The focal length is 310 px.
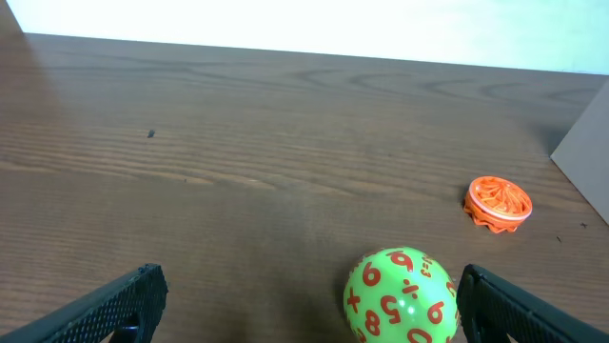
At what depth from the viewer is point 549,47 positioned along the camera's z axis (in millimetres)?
525

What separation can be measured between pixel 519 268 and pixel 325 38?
448 mm

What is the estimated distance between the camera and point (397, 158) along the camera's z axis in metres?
0.343

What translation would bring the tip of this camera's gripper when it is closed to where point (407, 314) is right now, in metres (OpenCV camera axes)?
(0.051, 0.037, 0.058)

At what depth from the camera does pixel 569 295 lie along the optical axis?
22.9 cm

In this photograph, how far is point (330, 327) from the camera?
0.669 feet

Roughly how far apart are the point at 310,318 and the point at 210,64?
0.428m

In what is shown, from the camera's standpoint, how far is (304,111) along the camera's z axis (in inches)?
15.95

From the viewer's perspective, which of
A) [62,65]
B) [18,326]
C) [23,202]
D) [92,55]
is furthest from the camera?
[92,55]

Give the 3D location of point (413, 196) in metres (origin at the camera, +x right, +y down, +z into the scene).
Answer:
(0.103, 0.024, 0.299)

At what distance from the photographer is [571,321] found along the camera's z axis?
63 millimetres

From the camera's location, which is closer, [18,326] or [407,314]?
[407,314]

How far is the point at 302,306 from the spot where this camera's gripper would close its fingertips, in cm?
13.3

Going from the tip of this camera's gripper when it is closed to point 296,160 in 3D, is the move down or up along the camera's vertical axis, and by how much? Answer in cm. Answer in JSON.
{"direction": "up", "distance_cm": 4.6}

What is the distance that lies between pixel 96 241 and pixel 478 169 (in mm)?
371

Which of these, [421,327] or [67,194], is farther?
[67,194]

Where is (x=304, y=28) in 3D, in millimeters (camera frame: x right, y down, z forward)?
(-6, -247, 529)

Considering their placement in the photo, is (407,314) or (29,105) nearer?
(407,314)

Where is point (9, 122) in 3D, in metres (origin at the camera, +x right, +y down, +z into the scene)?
(-0.346, -0.058, 0.357)

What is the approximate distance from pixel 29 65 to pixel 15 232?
1.180 ft

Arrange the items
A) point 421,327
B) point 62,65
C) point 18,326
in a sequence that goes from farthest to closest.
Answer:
1. point 62,65
2. point 18,326
3. point 421,327

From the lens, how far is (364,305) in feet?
0.543

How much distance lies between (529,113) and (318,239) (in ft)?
1.247

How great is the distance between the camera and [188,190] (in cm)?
29.1

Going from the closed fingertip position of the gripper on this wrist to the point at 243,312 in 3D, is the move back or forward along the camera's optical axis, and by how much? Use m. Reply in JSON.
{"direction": "forward", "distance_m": 0.113}

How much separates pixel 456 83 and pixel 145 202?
0.473 meters

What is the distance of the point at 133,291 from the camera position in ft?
0.267
